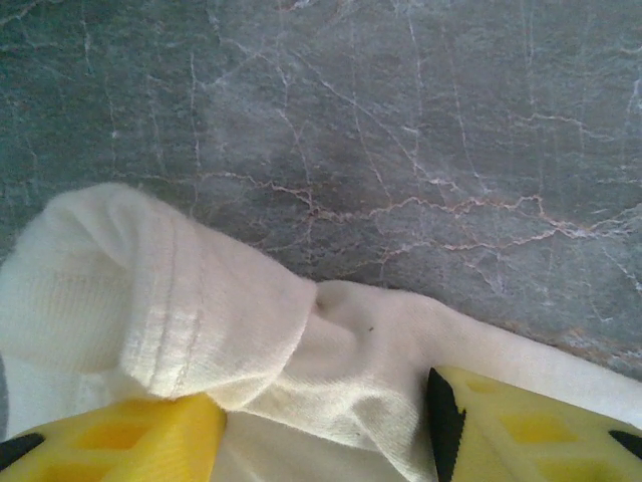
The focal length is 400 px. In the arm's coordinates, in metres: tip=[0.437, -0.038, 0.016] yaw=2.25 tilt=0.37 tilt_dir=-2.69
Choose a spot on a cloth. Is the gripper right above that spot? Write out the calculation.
Cloth: at (123, 293)
Spot straight below the gripper: (321, 388)
Error right in the image ≈ -0.039 m
Error up in the image ≈ 0.026 m
Image right, in the arm's axes = (cos(yaw), sin(yaw)) = (cos(2.25), sin(2.25)) = (-0.628, 0.778)
Image up, in the arm's axes = (-sin(yaw), cos(yaw)) = (-0.778, -0.628)
Move = error right × image right + error up × image up = -0.039 × (-0.628, 0.778) + 0.026 × (-0.778, -0.628) = (0.004, -0.047) m
Goal = tip + move = (0.437, -0.038) + (0.004, -0.047) = (0.441, -0.085) m
Length of the move = √(0.004² + (-0.047)²) = 0.047 m
Lined up (within 0.02 m)? 0.047 ≥ 0.02, so no
